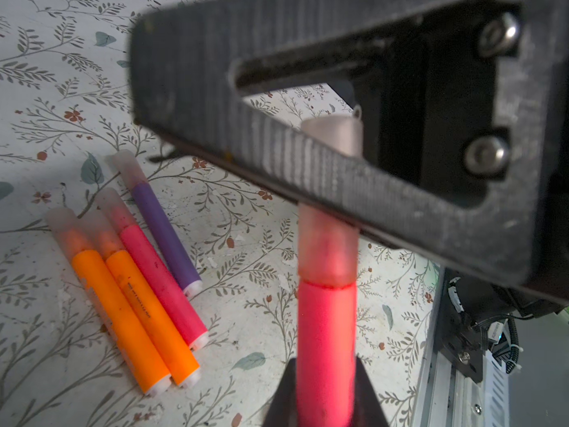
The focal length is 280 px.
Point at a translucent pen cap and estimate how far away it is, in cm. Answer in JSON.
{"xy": [124, 161], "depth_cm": 23.3}
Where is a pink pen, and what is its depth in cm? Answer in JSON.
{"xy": [184, 316], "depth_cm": 19.0}
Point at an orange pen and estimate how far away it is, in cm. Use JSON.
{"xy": [146, 364], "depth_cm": 16.5}
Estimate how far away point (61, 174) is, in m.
0.211
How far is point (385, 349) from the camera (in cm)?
28.6
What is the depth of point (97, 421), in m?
0.150
